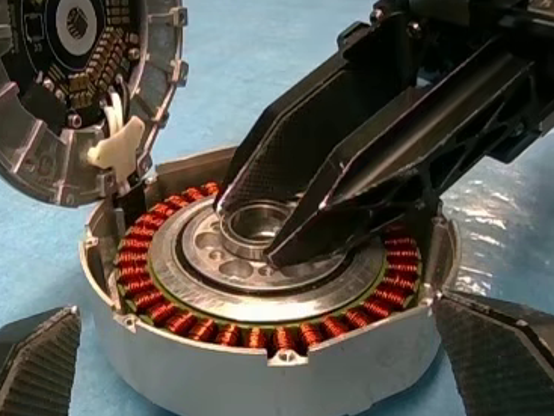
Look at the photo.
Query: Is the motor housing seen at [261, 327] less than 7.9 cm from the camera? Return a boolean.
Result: false
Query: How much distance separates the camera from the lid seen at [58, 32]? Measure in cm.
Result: 13.4
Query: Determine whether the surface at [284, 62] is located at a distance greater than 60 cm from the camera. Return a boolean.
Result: false
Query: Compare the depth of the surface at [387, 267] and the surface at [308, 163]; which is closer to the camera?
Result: surface at [387, 267]
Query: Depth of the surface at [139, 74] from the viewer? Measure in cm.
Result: 16.2
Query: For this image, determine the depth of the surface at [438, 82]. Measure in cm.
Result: 14.0
